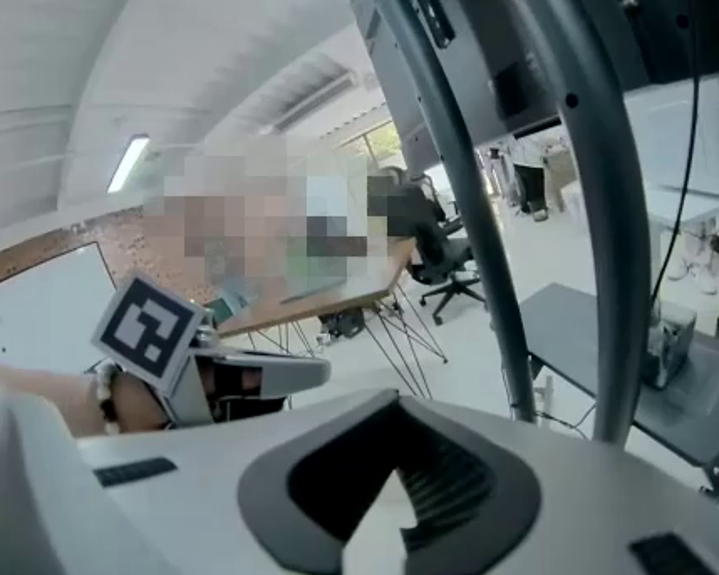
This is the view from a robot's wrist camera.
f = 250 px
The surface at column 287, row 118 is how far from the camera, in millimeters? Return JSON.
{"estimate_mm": 3368}
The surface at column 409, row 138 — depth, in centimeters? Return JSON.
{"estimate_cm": 61.2}
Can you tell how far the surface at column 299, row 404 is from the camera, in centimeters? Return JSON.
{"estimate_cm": 168.1}
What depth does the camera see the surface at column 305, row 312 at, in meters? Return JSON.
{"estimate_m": 0.891}
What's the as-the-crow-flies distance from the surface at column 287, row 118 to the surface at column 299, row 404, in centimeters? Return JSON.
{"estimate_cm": 382.8}
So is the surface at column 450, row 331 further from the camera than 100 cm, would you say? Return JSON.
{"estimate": true}
